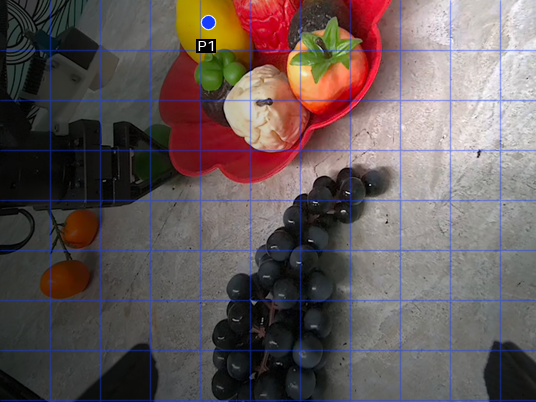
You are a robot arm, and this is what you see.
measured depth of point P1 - 35.1 centimeters.
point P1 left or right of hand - Left.
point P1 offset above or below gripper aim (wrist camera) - Up: 3.3 centimeters.
